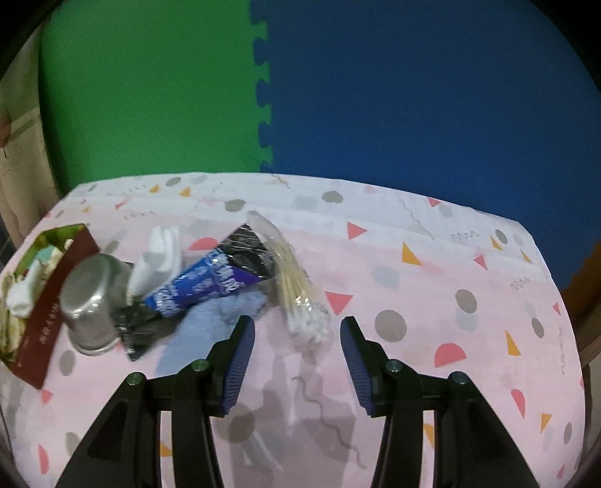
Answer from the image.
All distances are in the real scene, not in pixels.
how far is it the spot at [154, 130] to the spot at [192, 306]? 40.4cm
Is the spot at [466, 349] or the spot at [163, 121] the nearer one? the spot at [466, 349]
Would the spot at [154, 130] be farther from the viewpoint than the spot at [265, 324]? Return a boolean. true
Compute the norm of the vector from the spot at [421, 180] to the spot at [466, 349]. 27.9cm
